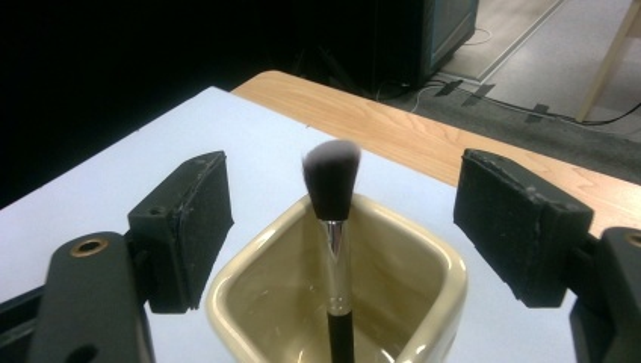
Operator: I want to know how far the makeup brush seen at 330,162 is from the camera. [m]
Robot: 0.134 meters.
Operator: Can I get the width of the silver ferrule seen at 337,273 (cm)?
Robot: 1.1 centimeters.
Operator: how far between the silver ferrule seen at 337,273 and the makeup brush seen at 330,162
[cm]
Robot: 5.0 centimeters.
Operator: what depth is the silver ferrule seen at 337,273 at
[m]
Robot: 0.146 meters.
